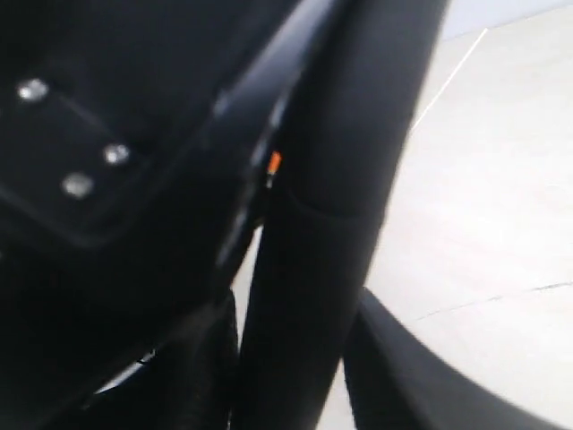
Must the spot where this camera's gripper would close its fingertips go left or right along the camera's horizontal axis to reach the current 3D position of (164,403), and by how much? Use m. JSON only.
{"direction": "left", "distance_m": 0.020}

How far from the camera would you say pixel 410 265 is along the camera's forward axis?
0.500 metres

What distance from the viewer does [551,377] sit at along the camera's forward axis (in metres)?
0.306

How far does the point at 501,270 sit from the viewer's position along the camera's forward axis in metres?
0.396

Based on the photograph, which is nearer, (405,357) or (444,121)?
(405,357)

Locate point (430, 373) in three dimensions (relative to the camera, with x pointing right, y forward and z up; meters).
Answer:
(0.025, 0.077, -0.030)

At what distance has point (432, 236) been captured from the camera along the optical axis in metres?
0.499

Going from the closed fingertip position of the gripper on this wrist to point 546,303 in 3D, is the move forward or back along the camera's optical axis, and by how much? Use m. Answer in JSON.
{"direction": "forward", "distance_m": 0.222}

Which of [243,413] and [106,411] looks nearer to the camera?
[106,411]

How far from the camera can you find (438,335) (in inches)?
16.04

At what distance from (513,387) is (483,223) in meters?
0.171

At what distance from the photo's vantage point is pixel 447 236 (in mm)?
480

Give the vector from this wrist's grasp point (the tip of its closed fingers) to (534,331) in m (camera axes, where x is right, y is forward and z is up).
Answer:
(0.187, 0.216, -0.067)

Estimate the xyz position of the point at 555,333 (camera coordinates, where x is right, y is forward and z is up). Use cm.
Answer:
(19.6, 32.2, -9.8)

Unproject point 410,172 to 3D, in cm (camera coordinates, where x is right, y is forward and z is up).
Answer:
(17.7, 62.2, 3.6)

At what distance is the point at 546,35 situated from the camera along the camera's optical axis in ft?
1.834

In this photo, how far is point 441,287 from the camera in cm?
44.1

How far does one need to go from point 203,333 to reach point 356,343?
3.2 centimetres

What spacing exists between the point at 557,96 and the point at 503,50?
175 millimetres

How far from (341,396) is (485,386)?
0.165 meters

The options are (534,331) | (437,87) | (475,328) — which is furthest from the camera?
(437,87)

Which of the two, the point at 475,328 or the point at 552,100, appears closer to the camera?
the point at 475,328

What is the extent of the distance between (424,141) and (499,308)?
0.323 metres

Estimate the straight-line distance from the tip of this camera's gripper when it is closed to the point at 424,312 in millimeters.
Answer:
355

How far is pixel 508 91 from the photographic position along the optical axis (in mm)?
551

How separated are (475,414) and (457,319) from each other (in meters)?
0.370

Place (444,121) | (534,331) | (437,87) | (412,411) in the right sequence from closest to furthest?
1. (412,411)
2. (534,331)
3. (444,121)
4. (437,87)
